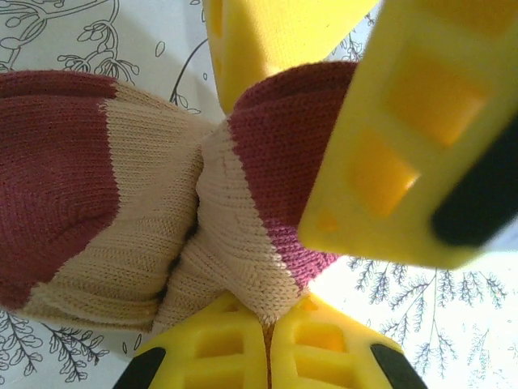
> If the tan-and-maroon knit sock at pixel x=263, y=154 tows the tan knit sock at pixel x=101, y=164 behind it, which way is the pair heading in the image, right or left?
right
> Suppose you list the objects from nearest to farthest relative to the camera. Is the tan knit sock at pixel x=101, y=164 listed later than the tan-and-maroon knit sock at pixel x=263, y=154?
yes
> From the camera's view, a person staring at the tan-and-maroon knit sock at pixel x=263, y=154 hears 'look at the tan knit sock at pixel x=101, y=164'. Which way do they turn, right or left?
left
